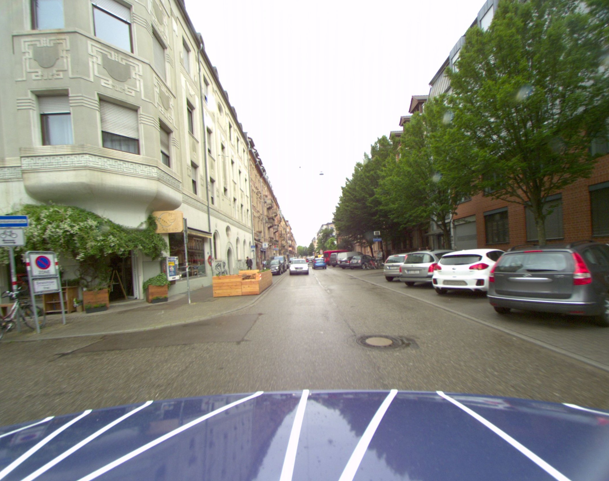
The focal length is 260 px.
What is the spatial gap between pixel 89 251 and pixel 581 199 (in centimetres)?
2113

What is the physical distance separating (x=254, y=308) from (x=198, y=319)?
181cm

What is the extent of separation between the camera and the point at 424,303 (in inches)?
332

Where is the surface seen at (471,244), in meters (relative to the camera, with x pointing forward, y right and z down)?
(21.92, 14.07, 0.35)

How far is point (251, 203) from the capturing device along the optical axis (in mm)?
32621

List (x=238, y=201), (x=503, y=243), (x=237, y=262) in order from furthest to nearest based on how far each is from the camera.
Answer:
(x=238, y=201) > (x=237, y=262) > (x=503, y=243)

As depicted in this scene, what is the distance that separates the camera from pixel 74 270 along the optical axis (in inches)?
355

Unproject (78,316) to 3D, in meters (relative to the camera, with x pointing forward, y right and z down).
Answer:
(8.61, -7.59, 2.54)

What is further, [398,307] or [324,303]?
[324,303]

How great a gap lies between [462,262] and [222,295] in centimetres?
898

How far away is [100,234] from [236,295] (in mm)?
5089

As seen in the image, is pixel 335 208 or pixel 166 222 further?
pixel 335 208

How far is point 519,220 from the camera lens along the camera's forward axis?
16.8 metres

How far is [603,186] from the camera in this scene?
12.0 meters

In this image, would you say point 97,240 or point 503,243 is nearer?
point 97,240

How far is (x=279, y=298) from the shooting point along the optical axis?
1063 cm

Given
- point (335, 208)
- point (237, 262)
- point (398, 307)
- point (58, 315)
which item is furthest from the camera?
point (335, 208)

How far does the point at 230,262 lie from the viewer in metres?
22.4

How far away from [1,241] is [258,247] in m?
28.9

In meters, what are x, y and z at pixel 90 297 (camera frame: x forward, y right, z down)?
(8.62, -7.13, 1.92)

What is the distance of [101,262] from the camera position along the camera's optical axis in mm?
9187

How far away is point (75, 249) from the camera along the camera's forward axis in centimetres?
812

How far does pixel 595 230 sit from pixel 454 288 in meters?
10.4
